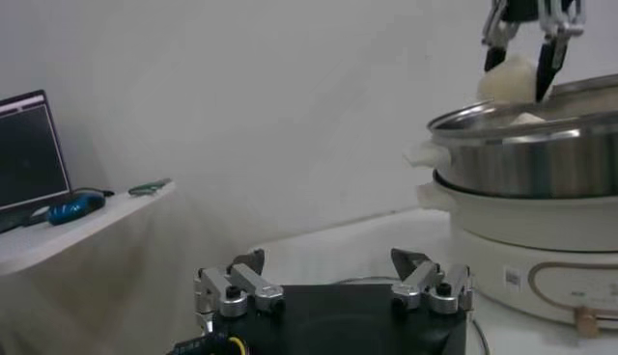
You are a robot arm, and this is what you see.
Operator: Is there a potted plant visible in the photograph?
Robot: No, there is no potted plant visible in the photograph.
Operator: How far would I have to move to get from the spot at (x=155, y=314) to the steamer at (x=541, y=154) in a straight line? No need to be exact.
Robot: 95 cm.
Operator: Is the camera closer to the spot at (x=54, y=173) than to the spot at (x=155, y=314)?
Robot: Yep.
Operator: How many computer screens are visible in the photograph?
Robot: One computer screen.
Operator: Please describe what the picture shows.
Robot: A robotic gripper holds a pale, rounded item above a metal and white steamer-like appliance on the right, while a dark screen and a blue object rest on a white shelf on the left and a second gripper appears at the bottom.
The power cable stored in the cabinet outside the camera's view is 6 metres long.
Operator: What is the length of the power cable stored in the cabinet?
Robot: The power cable stored in the cabinet is 6 metres long.
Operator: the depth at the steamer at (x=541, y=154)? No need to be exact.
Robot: 29 cm.
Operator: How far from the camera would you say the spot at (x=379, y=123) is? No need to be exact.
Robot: 70 cm.
